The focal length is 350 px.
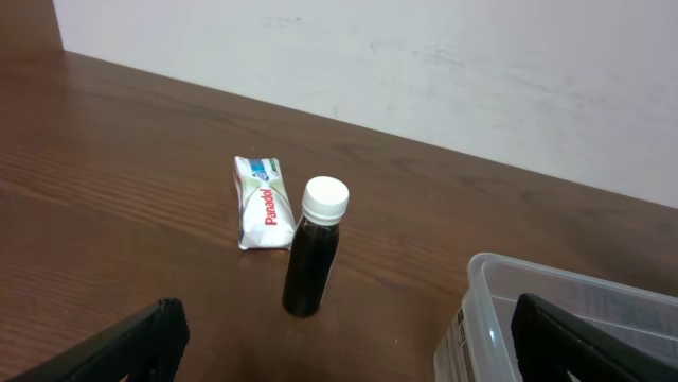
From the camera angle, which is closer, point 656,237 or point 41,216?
point 41,216

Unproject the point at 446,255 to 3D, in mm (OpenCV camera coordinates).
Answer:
(114, 69, 375)

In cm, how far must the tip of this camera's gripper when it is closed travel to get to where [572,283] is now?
20.5

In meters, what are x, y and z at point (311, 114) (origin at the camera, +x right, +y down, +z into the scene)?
(-0.053, -0.136, 0.601)

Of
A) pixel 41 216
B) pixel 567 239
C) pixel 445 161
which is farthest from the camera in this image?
pixel 445 161

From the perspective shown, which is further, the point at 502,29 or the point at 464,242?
the point at 502,29

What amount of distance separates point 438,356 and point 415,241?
0.140 metres

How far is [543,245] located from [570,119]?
246mm

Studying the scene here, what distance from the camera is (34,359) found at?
0.209 meters

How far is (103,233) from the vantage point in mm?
297

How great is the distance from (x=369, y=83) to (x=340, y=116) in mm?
75

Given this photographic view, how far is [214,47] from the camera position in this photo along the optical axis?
0.561 m

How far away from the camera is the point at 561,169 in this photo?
595 mm

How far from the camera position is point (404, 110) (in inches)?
22.72

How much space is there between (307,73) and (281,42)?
0.202 feet

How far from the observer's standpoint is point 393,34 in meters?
0.515

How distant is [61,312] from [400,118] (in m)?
0.502

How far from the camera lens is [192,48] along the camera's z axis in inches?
22.32

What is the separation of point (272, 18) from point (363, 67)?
0.158 m

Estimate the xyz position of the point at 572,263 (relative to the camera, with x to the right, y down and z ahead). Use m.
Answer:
(0.279, 0.087, 0.412)

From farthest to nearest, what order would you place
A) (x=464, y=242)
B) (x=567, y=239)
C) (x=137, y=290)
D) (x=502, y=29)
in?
1. (x=502, y=29)
2. (x=567, y=239)
3. (x=464, y=242)
4. (x=137, y=290)

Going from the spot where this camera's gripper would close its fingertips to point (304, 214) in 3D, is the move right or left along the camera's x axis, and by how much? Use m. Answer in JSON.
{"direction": "left", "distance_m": 0.024}

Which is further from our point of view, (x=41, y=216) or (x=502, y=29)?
(x=502, y=29)

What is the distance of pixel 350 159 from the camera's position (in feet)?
1.647

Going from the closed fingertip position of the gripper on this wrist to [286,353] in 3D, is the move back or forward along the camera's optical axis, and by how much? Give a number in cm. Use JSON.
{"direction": "forward", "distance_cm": 15.1}

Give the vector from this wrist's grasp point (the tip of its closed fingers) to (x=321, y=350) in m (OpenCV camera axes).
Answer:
(-0.014, 0.084, 0.159)

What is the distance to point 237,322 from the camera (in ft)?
0.847
